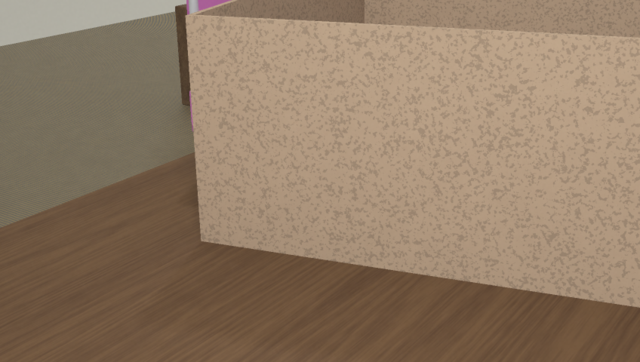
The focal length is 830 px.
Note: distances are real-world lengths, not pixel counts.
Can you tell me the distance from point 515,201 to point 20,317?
32.3 centimetres

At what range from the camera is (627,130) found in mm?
494

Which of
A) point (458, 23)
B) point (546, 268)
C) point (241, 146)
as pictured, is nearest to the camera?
point (546, 268)

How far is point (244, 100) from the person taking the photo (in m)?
0.577

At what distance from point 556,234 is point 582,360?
89 mm

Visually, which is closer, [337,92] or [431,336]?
[431,336]

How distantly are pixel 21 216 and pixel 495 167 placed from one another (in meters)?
2.511

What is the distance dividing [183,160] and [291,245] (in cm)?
24.1

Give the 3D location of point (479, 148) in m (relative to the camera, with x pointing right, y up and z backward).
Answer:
(0.101, 0.020, -0.530)

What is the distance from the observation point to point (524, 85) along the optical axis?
1.661 ft

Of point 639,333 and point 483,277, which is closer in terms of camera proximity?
point 639,333

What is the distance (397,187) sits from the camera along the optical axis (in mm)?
559

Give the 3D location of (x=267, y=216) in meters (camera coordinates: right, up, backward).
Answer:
(-0.038, -0.025, -0.603)

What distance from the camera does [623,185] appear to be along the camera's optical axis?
0.506 m

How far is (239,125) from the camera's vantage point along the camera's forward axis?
0.585m

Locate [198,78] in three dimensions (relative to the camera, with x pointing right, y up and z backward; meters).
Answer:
(-0.085, 0.072, -0.584)

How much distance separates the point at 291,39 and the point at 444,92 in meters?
0.107

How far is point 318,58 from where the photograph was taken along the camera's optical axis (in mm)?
547

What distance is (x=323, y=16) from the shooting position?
814 millimetres

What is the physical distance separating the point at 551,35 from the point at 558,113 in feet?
0.157

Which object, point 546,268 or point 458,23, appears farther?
point 458,23

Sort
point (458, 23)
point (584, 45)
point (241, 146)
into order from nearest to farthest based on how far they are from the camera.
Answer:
1. point (584, 45)
2. point (241, 146)
3. point (458, 23)

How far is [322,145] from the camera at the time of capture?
1.863ft
